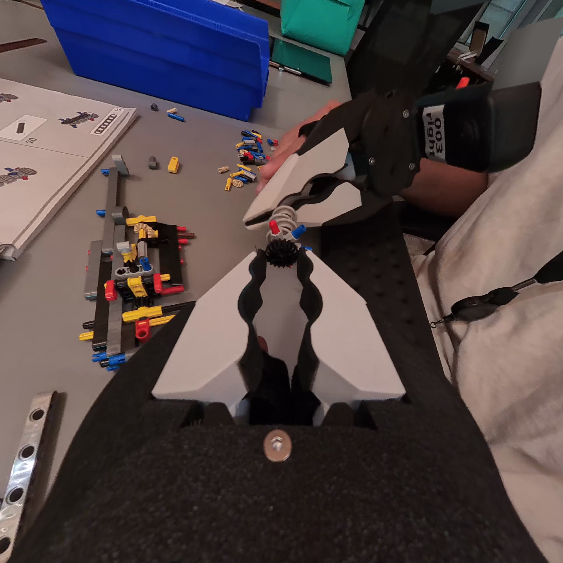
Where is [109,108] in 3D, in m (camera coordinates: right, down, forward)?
(-0.230, -0.232, 0.317)

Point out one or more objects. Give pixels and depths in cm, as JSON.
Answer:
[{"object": "grey spring shock absorber", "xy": [284, 214], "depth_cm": 16.5}, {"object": "grey table", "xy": [198, 188], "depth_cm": 27.1}, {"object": "blue bin", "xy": [164, 52], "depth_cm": 32.9}, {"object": "open instruction booklet", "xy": [54, 146], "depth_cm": 24.9}, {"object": "black gear", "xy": [281, 252], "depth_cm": 14.3}]

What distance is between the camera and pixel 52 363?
0.469ft

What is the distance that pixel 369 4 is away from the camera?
4195 mm

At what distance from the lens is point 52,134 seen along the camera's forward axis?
0.260 metres

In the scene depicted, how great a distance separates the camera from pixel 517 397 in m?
0.173

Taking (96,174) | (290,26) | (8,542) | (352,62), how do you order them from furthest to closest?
(352,62), (290,26), (96,174), (8,542)

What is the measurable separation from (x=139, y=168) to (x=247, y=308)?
262 mm

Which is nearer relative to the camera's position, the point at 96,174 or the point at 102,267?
the point at 102,267

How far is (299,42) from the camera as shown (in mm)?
984

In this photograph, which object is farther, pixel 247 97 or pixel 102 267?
pixel 247 97

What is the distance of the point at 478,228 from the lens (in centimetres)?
23.8

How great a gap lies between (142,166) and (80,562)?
0.319 m

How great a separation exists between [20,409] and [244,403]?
0.394ft

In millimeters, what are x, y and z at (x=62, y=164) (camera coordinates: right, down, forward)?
(-219, -117, 236)

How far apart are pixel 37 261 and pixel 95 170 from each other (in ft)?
0.413

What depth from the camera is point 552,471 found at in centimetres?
15.9

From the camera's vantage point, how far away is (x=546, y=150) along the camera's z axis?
201mm
